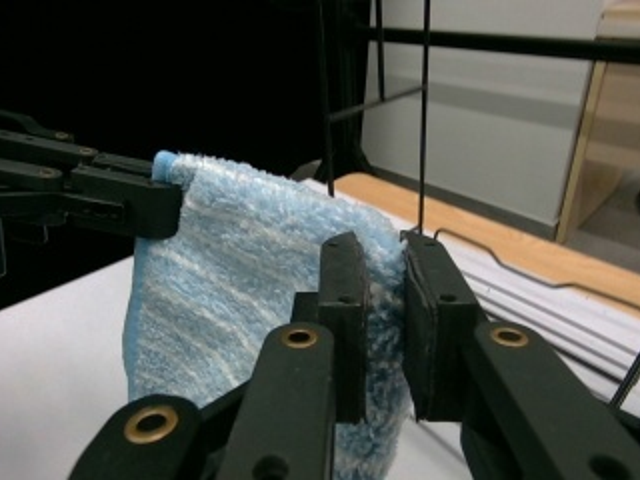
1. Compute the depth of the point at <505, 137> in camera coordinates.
I'd estimate 144.9cm.
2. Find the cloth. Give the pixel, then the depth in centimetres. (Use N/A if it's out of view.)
<383, 291>, 9.9cm
